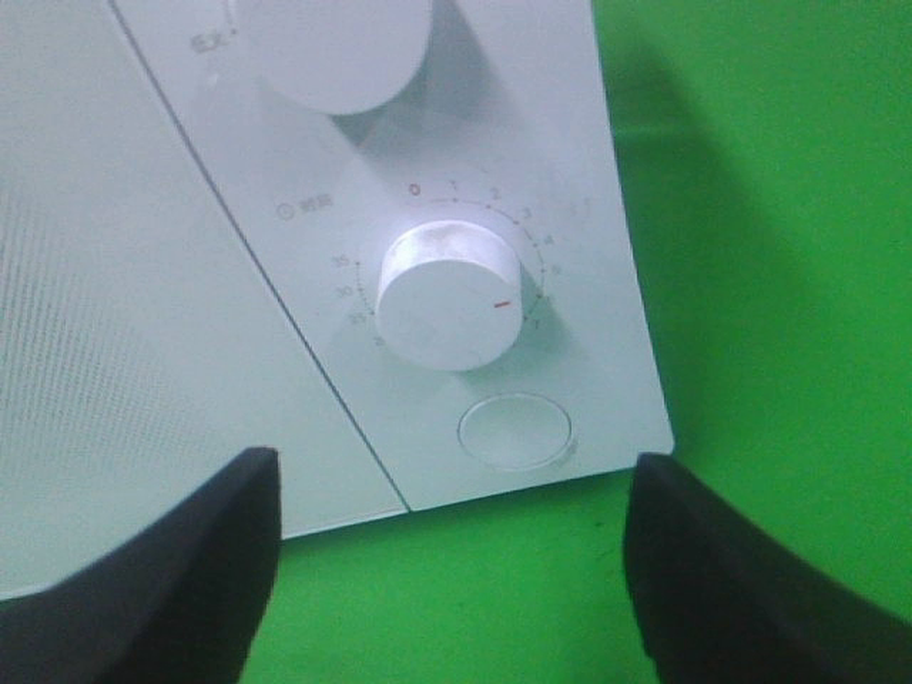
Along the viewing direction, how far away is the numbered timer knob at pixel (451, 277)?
Roughly 16 cm.

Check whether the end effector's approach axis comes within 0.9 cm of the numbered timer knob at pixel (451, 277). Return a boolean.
false

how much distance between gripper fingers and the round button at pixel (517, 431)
The fingertips are 10 cm from the round button at pixel (517, 431).

